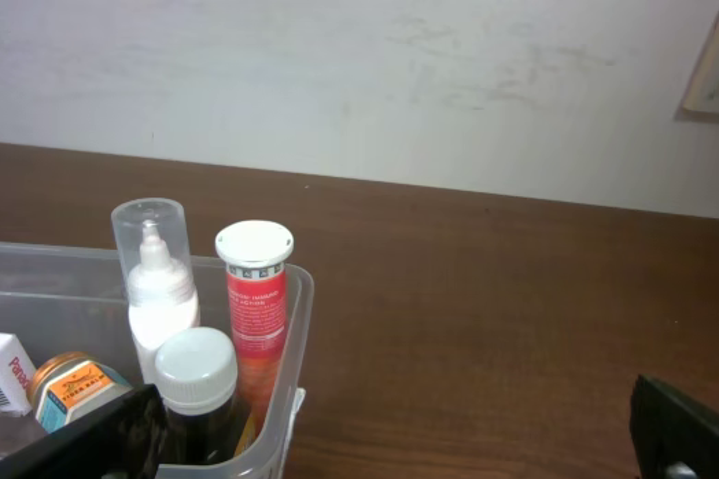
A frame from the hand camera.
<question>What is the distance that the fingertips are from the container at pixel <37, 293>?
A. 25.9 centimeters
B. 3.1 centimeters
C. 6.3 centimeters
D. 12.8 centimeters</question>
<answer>A</answer>
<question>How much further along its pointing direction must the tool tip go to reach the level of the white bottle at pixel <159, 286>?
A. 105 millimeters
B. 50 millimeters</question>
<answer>A</answer>
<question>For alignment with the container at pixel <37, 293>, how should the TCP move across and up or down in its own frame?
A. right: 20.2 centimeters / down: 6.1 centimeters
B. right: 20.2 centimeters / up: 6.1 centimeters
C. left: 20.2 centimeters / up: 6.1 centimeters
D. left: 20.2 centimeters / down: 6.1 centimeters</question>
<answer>D</answer>
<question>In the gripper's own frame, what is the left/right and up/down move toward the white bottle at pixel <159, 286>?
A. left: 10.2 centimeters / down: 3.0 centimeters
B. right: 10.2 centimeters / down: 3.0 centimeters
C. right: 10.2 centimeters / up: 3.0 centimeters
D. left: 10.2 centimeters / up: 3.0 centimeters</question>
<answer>A</answer>
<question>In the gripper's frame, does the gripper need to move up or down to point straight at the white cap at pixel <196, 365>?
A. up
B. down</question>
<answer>B</answer>
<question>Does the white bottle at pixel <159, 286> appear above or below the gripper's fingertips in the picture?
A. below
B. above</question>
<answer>B</answer>
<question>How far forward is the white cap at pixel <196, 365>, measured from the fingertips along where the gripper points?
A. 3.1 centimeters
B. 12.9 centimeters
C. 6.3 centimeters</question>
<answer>C</answer>
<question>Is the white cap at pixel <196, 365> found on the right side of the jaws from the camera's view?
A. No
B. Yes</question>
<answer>A</answer>
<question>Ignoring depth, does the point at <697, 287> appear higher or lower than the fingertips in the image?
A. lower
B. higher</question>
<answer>B</answer>
